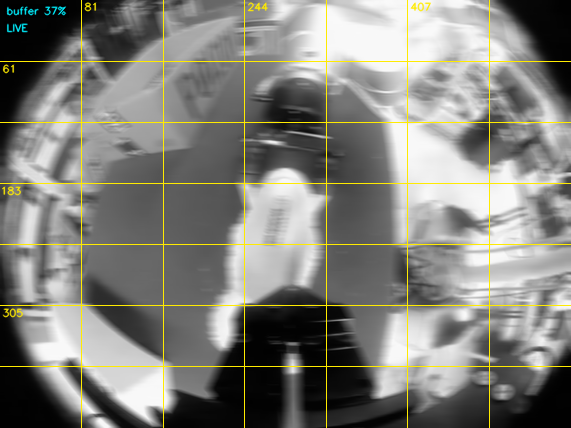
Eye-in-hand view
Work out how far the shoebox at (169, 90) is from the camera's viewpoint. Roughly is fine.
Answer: 0.19 m
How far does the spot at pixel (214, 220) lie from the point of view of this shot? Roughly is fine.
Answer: 0.27 m
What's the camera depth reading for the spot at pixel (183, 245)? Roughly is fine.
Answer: 0.26 m
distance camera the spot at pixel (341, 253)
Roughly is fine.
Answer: 0.27 m
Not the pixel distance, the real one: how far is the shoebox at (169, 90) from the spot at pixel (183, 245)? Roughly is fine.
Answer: 0.25 m
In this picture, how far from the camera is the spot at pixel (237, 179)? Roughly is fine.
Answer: 0.29 m
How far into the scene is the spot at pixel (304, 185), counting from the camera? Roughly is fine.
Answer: 0.24 m
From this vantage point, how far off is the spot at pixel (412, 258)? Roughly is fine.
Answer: 0.86 m
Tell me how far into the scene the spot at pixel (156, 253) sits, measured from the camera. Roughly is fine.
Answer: 0.25 m
